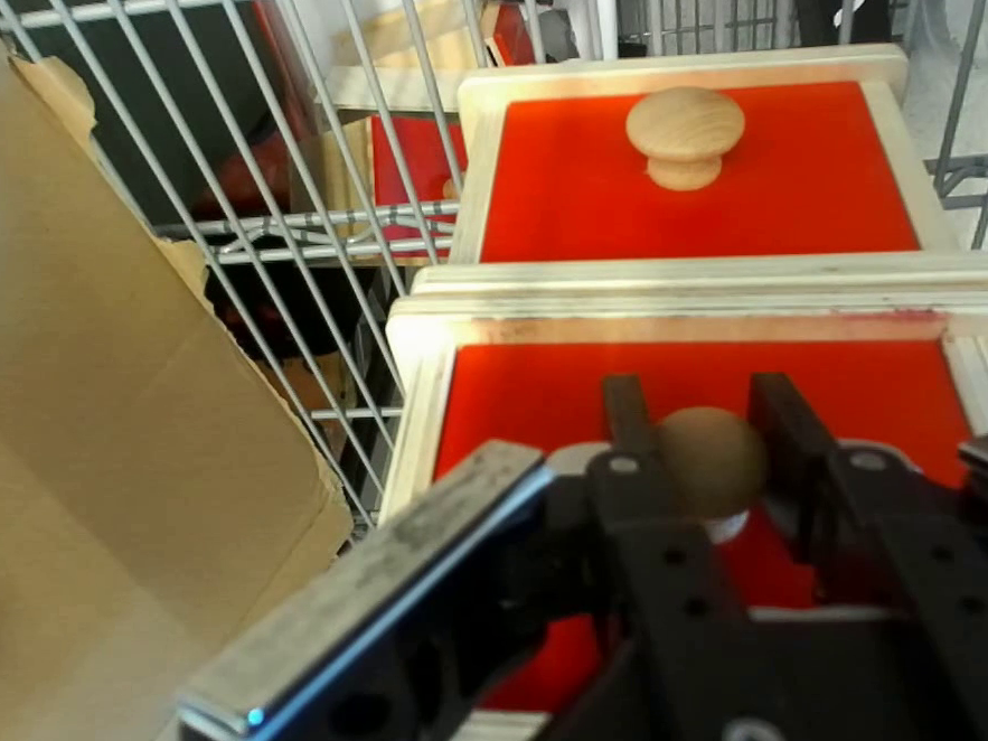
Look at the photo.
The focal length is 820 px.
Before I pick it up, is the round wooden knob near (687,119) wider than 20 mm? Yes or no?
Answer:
Yes.
